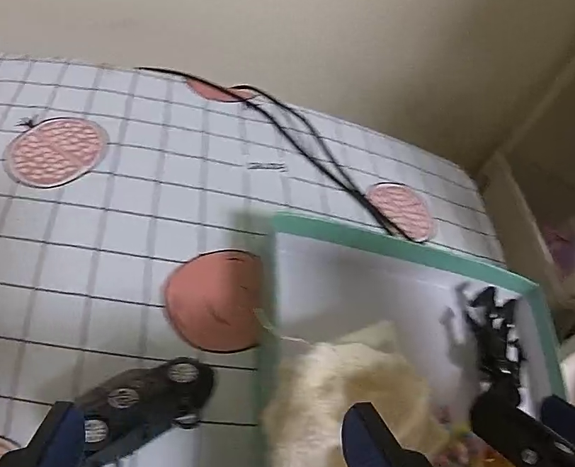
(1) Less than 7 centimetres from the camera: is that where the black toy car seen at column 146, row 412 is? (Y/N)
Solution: N
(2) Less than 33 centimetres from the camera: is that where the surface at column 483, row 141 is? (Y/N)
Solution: N
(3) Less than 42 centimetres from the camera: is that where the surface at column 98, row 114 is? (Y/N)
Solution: Y
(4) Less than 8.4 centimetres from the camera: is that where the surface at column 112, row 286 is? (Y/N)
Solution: N
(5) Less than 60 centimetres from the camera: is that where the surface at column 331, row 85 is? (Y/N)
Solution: Y
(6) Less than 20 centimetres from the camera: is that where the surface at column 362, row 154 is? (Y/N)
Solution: N
